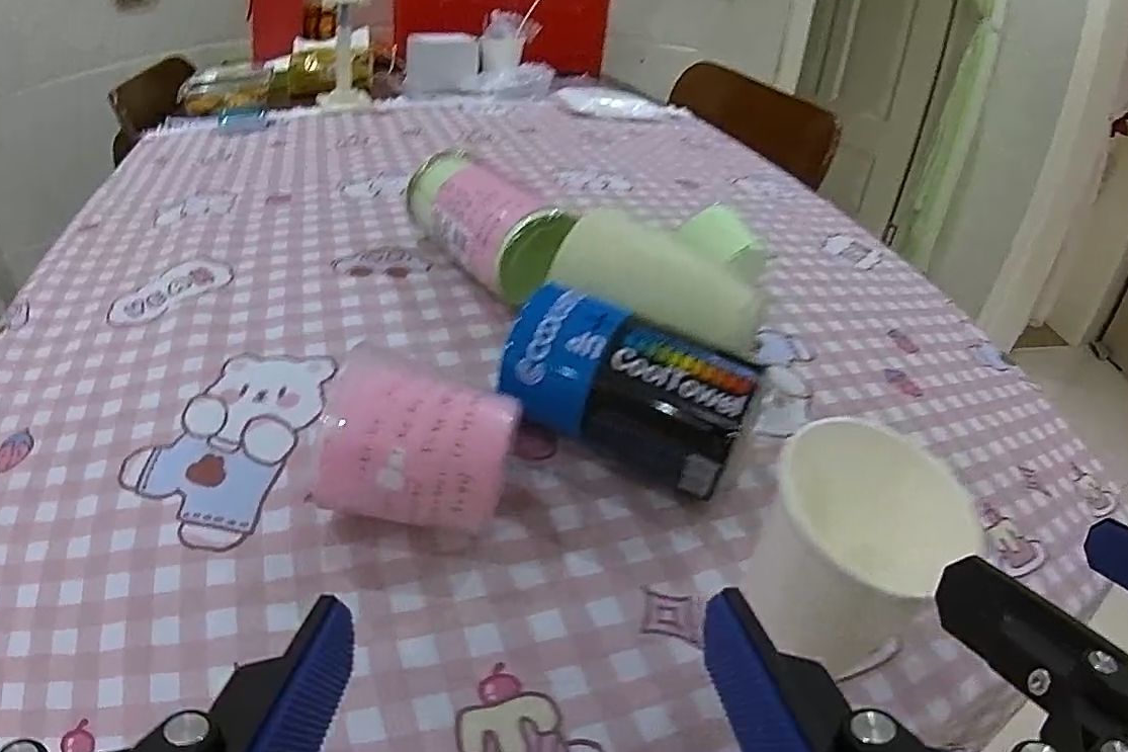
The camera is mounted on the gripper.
Q: Facing the camera, which way do I nudge the white paper cup at pixel (865, 525) so it gets nearer the pink cup at pixel (410, 447), my right or left?
A: Right
Q: Where should a robot be, left or right of the white paper cup at pixel (865, 525), to push it away from the side edge of the picture it's nearest?
A: Right
